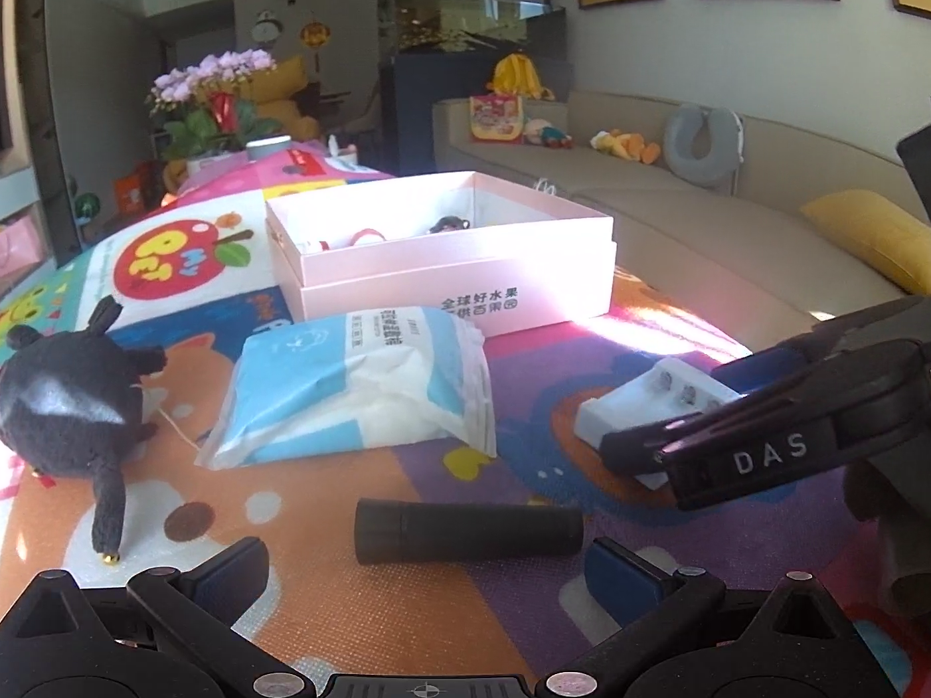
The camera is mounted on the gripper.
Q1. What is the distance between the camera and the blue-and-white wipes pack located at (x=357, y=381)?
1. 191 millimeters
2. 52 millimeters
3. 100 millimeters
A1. 1. 191 millimeters

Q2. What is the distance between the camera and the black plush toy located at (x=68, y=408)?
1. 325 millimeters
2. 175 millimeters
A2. 2. 175 millimeters

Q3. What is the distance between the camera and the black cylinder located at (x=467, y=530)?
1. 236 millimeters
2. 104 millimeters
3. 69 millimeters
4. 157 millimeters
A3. 4. 157 millimeters

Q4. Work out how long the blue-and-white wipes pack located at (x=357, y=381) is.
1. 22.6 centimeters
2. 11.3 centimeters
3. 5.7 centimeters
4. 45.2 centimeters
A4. 2. 11.3 centimeters

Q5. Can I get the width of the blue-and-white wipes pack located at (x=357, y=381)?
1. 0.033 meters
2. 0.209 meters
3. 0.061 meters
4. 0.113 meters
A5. 3. 0.061 meters

